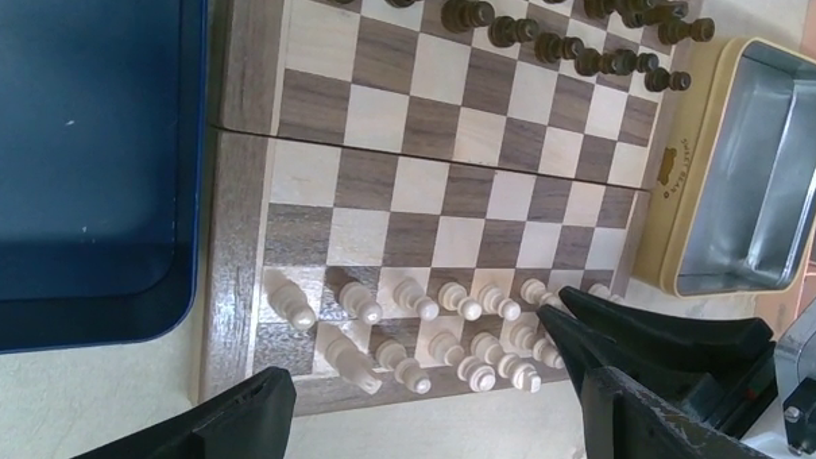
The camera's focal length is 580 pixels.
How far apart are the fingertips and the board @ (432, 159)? 177 mm
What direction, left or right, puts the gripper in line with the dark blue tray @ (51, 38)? left
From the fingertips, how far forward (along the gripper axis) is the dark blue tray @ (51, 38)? 133 mm
